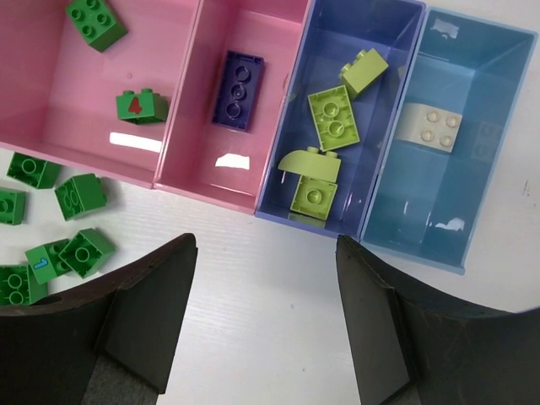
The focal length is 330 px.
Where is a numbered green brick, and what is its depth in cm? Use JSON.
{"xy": [47, 266], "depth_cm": 28.5}
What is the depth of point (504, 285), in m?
0.293
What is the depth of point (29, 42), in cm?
27.0
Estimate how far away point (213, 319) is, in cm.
31.1
